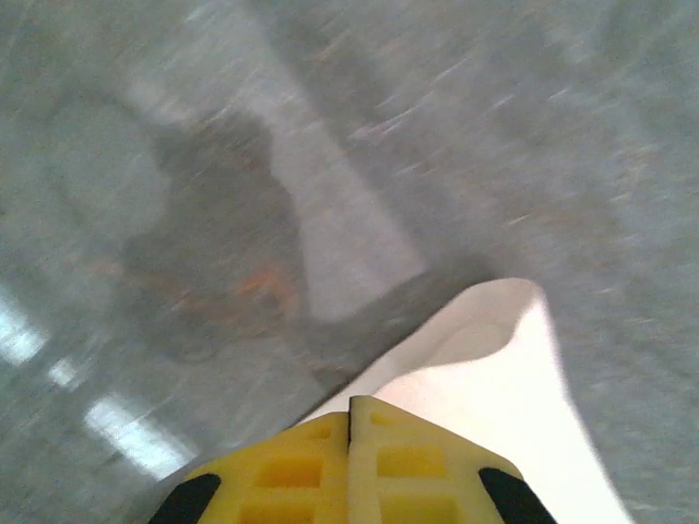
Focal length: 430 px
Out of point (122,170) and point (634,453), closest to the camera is point (122,170).
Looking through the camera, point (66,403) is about 0.122 meters away.
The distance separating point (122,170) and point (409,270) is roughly 0.089 meters.
